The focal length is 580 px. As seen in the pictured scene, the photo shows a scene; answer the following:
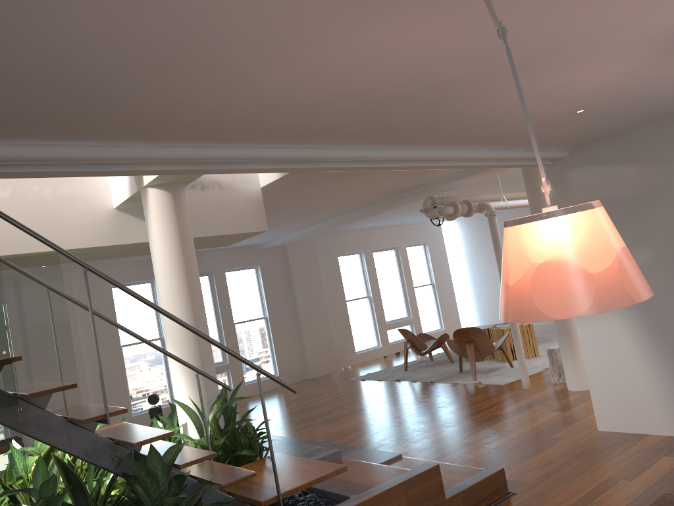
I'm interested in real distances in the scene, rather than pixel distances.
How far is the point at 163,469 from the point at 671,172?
391cm

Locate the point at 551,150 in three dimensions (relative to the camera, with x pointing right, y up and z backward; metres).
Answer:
(1.74, 0.83, -4.72)

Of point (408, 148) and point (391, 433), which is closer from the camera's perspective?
point (408, 148)

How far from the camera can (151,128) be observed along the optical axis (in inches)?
96.2

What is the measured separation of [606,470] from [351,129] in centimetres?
294

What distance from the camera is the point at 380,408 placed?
742cm

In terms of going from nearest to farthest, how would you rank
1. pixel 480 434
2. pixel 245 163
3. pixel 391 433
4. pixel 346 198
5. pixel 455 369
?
pixel 245 163 < pixel 480 434 < pixel 391 433 < pixel 346 198 < pixel 455 369

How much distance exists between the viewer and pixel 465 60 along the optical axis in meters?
2.34

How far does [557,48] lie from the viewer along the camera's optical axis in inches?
94.4

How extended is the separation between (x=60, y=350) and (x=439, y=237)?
10923mm

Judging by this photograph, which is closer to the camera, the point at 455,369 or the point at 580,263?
the point at 580,263

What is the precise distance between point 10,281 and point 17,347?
0.51 metres

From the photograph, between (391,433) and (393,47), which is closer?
(393,47)

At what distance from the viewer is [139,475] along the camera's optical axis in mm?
2664

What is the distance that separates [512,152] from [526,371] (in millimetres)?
3537

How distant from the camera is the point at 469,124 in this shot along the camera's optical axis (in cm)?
340

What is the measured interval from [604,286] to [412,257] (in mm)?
12668

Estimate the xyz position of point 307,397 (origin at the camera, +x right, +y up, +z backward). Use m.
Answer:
(-0.46, -2.29, -9.23)

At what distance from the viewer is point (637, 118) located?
13.6ft

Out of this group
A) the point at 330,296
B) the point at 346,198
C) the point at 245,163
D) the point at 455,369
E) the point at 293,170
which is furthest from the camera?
the point at 330,296

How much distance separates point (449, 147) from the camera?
12.9ft

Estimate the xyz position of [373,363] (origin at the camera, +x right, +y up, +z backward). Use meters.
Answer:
(0.74, -2.24, -11.87)

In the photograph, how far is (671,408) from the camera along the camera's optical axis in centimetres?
441
